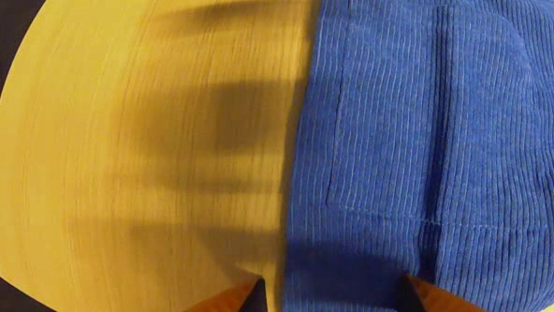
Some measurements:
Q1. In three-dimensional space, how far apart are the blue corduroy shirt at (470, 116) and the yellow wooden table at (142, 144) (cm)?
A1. 17.9 centimetres

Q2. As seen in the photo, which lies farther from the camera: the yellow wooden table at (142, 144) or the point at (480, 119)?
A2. the yellow wooden table at (142, 144)

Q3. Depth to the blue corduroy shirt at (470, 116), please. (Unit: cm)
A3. 12.1 centimetres

